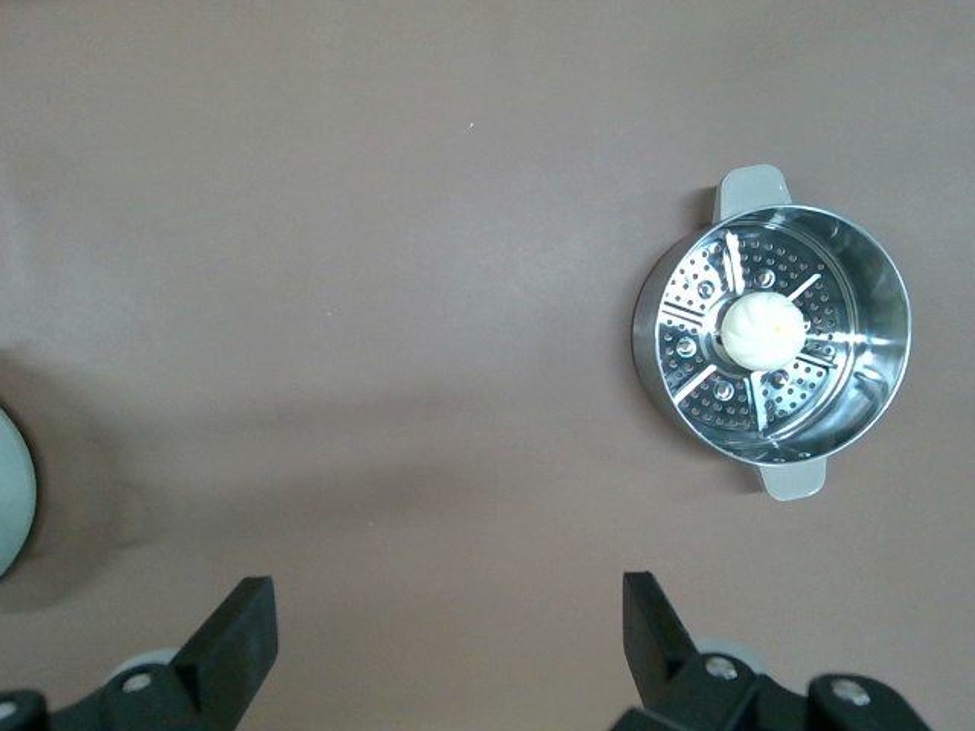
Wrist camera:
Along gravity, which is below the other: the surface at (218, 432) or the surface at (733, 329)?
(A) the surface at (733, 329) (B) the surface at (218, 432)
(B)
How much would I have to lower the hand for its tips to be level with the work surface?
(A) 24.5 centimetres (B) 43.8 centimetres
(B)
